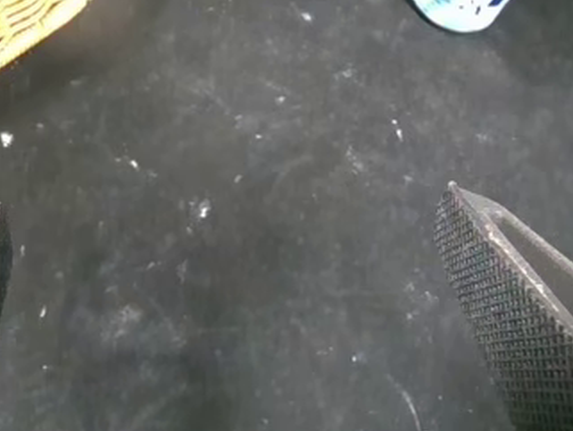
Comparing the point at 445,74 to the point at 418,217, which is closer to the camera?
the point at 418,217

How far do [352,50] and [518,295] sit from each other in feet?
0.71

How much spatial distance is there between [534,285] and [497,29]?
0.26 meters

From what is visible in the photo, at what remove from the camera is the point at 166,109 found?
258 millimetres

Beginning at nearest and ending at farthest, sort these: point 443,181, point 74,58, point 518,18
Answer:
point 74,58 → point 443,181 → point 518,18

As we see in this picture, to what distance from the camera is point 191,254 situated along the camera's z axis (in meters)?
0.23

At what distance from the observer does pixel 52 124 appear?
0.791 feet

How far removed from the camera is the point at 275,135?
0.27m

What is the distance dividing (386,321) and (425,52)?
14.0cm

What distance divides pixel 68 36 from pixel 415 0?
0.17 m

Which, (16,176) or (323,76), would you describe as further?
(323,76)

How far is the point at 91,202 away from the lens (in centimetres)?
23.2

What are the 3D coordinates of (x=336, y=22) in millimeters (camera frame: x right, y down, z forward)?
(23, -96, 300)

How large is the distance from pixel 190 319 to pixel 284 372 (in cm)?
4.2

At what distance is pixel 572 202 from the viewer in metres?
0.29

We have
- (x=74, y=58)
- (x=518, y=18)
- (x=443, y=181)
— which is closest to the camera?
(x=74, y=58)

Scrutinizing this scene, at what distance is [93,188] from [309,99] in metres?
0.11

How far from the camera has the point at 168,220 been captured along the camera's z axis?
23.8 centimetres

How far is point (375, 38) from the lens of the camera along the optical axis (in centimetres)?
30.2

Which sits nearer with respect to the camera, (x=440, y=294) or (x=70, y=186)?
(x=70, y=186)

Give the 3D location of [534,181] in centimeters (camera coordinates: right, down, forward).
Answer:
(11.1, -1.5, 29.1)

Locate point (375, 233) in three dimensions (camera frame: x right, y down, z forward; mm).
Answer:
(37, 8, 260)

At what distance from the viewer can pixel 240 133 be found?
0.26m
